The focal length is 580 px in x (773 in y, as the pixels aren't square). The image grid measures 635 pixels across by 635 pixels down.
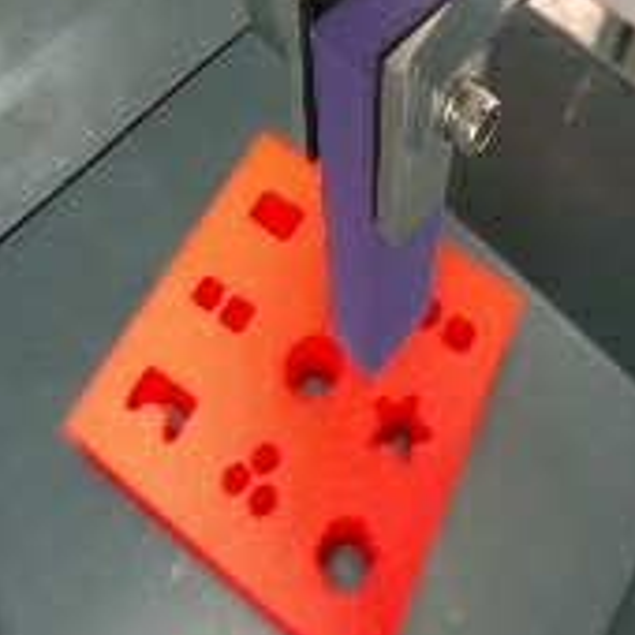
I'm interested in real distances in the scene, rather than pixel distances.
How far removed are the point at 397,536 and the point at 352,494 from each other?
0.033 m

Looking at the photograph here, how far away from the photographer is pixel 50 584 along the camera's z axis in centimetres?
39.8

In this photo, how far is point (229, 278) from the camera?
426 mm

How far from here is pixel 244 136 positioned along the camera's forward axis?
54.0cm

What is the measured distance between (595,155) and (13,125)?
46.3 centimetres

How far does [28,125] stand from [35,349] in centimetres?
14.8

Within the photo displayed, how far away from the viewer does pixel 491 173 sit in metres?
0.467

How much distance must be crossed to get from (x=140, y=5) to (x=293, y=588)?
0.413 metres

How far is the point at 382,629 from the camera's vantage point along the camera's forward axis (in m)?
0.338

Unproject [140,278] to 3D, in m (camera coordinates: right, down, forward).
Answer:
(-0.146, -0.025, 0.484)

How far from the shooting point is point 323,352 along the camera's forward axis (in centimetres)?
41.6

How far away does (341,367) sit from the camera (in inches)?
15.69

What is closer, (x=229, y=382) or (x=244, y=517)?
(x=244, y=517)

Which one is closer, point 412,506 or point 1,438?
point 412,506

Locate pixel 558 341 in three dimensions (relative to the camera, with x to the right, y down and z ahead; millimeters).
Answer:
(193, 14, 460)

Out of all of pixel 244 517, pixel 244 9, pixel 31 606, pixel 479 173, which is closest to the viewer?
pixel 244 517

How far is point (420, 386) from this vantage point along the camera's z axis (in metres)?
0.393

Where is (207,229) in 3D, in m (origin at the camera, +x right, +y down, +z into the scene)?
(-0.083, -0.050, 0.441)

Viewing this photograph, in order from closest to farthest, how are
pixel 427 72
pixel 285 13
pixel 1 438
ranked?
pixel 427 72, pixel 285 13, pixel 1 438

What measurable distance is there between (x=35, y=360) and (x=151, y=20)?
0.836ft

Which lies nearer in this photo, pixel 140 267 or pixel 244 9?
pixel 140 267

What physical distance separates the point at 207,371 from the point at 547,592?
25.5 centimetres

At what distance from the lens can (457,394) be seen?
0.391 metres
